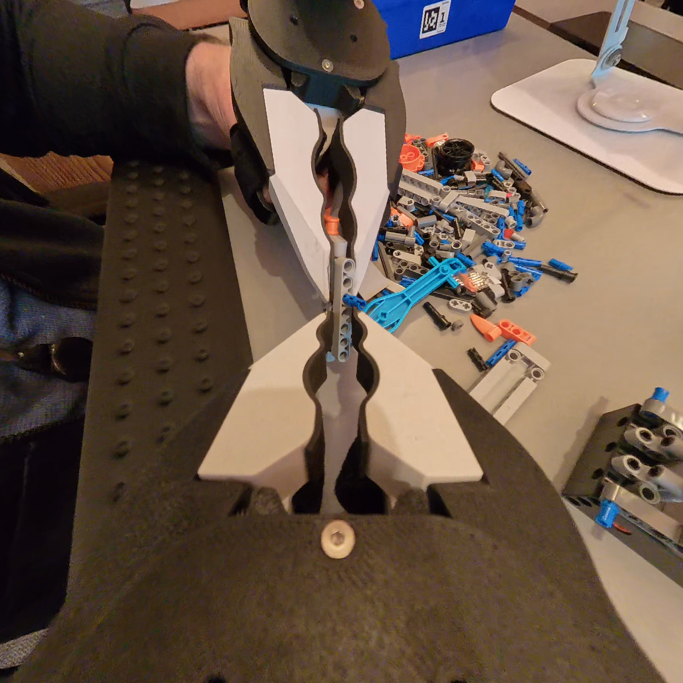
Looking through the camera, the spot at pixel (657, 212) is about 23.7 centimeters away.
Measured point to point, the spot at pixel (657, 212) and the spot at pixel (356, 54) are 27.3 centimeters apart.
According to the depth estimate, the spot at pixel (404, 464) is 6.6 centimeters from the camera.
